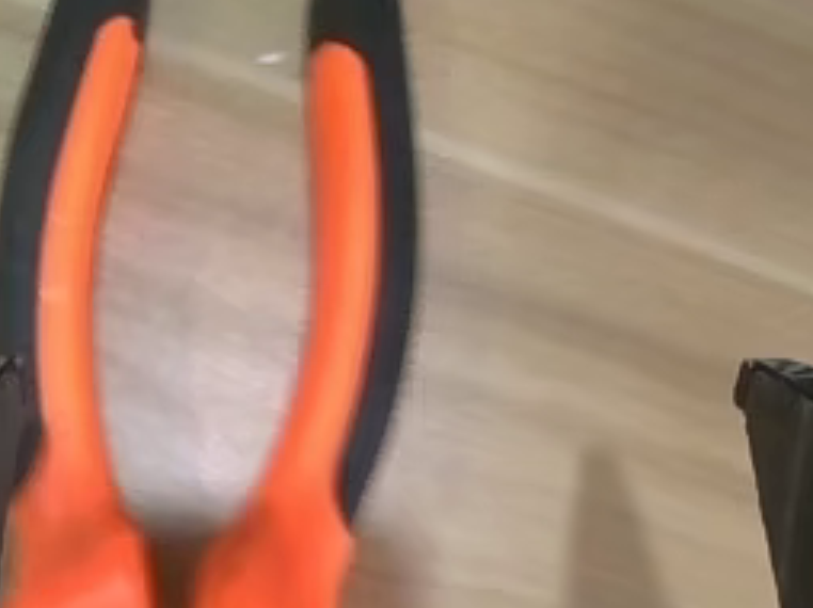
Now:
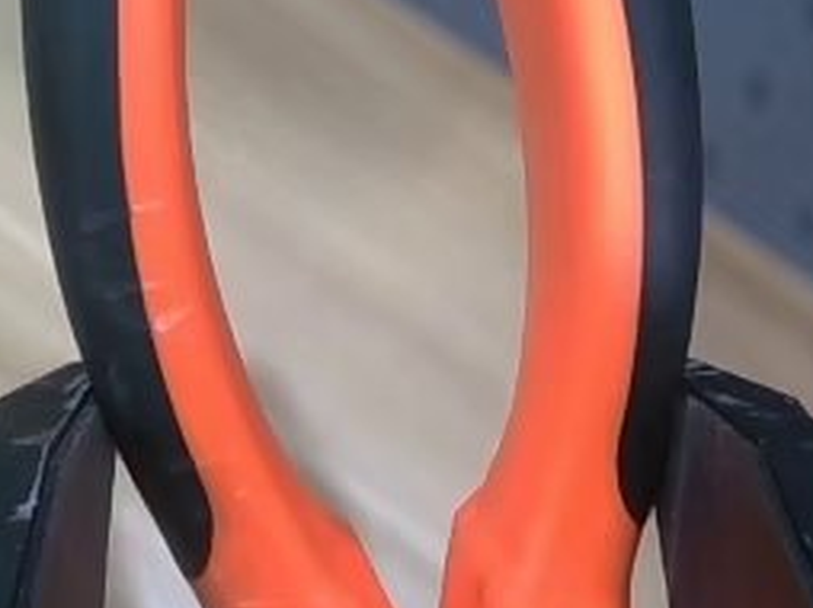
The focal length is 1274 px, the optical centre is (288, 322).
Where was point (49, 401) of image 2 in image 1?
on the gripper
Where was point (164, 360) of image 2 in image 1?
moved
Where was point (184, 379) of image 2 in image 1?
moved
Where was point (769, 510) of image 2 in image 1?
on the gripper
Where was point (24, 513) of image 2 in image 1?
on the gripper
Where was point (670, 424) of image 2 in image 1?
on the gripper
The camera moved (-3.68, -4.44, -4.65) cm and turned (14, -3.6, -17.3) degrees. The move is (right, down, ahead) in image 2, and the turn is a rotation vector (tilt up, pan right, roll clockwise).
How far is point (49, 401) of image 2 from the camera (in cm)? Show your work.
Match in image 1: it moves with the camera, so can't triangulate
Depth by eye ≈ 11.0 cm
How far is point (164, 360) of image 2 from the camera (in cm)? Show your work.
Match in image 1: it moved, so can't triangulate
Depth by eye ≈ 10.6 cm
